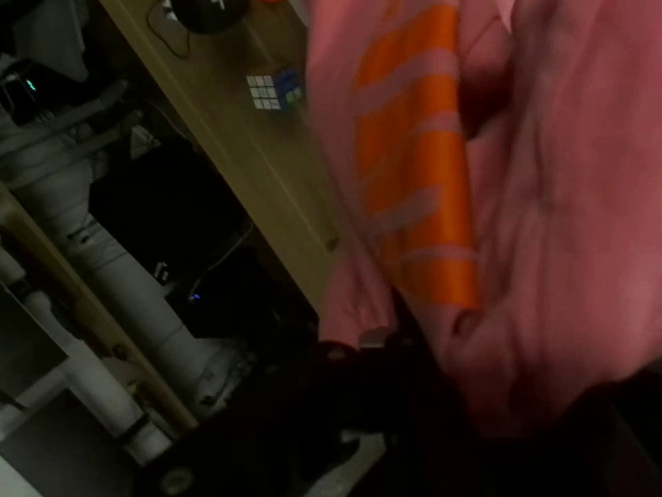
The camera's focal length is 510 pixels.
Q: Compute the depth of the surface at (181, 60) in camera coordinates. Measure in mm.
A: Roughly 1015 millimetres from the viewpoint.
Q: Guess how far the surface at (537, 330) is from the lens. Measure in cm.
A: Its depth is about 10.0 centimetres.
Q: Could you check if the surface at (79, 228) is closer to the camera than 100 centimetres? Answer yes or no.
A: no
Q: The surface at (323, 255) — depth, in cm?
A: About 108.3 centimetres from the camera.
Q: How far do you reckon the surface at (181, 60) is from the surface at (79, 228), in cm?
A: Around 202.6 centimetres.
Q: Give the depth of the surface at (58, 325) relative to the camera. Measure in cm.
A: 250.4 centimetres or so.
